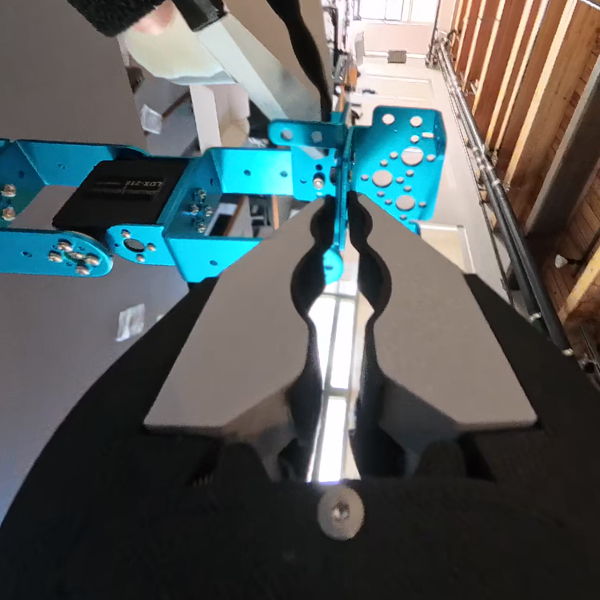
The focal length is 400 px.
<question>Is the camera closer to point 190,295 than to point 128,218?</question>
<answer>yes</answer>
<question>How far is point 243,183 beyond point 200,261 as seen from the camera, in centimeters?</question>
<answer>2.5</answer>
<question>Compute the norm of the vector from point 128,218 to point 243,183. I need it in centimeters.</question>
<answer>5.0</answer>
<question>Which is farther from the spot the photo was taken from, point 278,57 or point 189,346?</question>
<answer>point 278,57</answer>
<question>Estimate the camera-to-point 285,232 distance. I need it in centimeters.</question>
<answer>11.1</answer>
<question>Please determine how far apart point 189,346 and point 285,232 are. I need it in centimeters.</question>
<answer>4.3</answer>
